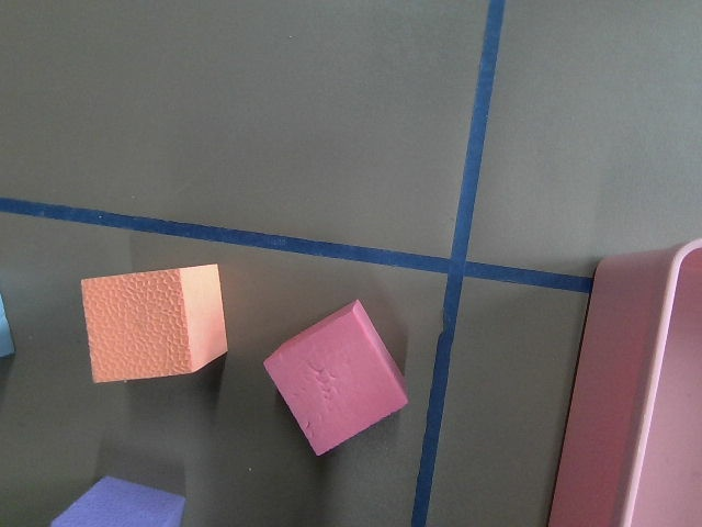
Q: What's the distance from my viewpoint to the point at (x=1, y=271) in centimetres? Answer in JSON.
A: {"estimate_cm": 35.8}
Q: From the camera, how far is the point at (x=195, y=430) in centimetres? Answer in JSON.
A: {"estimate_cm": 35.3}
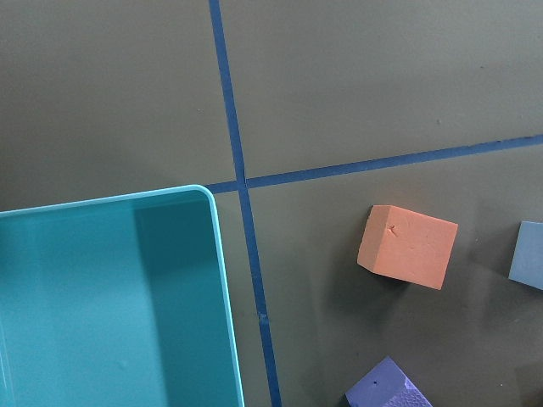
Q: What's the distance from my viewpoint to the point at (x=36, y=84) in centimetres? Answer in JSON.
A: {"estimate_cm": 37.8}
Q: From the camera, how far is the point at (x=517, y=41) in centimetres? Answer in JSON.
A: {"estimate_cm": 40.4}
